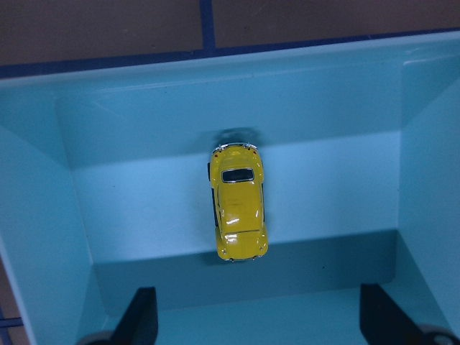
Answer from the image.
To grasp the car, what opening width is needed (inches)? That'd be about 1.6 inches.
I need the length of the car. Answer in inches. Looks like 4.0 inches.
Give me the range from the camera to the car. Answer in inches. Depth: 10.6 inches.
